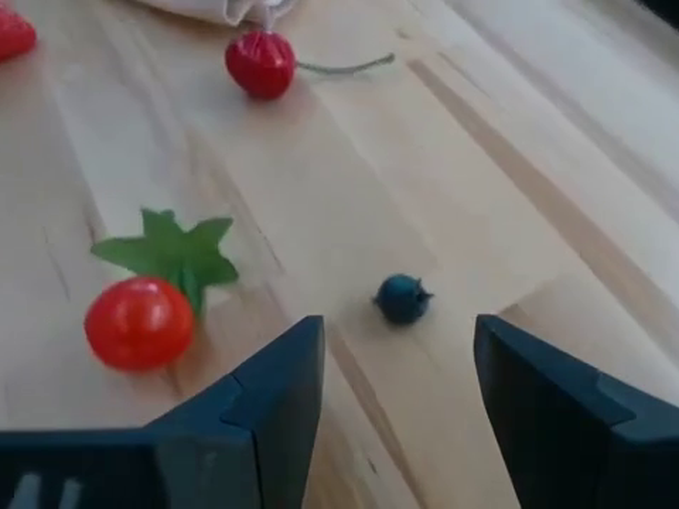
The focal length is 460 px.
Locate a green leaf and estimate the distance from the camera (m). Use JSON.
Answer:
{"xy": [170, 252], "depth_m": 0.141}

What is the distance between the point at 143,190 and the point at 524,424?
135 mm

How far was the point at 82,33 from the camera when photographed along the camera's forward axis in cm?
19.5

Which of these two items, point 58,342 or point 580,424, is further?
point 58,342

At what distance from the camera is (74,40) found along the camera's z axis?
0.19m

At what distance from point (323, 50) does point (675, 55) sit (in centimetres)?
16.8

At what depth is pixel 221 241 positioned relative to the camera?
0.489ft

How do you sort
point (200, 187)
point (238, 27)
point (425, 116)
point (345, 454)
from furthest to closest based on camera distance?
point (238, 27)
point (425, 116)
point (200, 187)
point (345, 454)

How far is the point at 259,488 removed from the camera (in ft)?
0.20

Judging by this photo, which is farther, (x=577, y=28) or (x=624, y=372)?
(x=577, y=28)

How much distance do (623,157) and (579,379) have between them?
14.1 centimetres

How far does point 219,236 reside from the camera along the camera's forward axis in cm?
14.6

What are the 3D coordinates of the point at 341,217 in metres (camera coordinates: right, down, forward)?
(0.001, -0.013, 0.155)

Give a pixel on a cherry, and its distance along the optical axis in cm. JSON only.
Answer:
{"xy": [260, 64], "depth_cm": 17.1}

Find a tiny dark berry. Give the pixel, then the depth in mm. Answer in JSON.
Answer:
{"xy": [402, 299], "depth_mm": 136}

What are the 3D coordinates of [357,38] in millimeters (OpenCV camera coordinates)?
(8, -95, 201)

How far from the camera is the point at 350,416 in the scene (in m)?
0.12

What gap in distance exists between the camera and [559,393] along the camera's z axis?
0.07 metres

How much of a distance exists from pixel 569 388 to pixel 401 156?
0.385 feet

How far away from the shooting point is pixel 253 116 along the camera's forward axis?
176 mm
